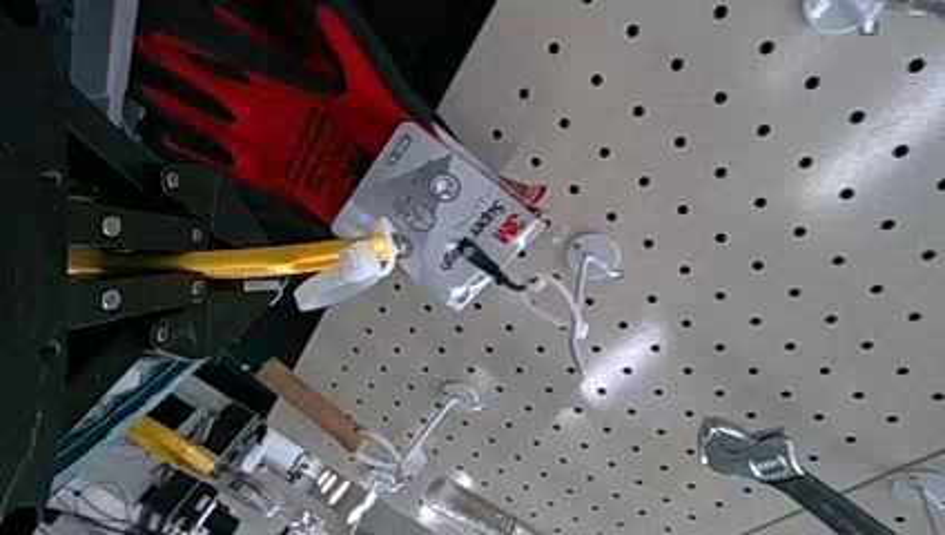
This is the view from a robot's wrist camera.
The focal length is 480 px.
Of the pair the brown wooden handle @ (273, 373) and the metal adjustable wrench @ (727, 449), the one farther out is the brown wooden handle.
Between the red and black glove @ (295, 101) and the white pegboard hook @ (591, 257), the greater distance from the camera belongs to the white pegboard hook.
